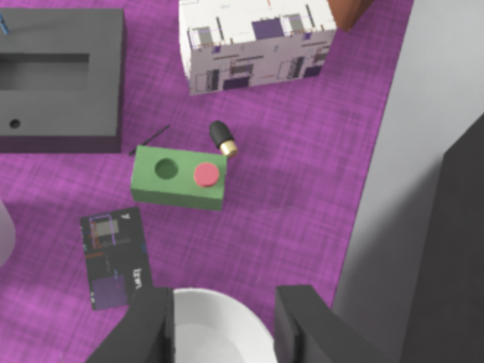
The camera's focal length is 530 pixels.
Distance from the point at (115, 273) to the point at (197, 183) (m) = 0.104
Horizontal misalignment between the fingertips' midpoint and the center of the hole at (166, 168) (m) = 0.172
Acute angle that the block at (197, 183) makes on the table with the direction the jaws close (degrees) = 8
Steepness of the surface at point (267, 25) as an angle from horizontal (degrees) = 0
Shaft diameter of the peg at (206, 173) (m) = 0.021
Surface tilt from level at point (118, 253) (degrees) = 0
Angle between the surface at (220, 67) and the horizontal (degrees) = 90
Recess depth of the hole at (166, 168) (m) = 0.012
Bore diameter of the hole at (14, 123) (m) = 0.010
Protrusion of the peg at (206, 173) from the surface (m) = 0.006
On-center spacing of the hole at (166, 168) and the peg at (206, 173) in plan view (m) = 0.035
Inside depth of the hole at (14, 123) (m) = 0.006
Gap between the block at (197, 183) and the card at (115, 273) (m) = 0.005
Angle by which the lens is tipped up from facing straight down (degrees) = 25
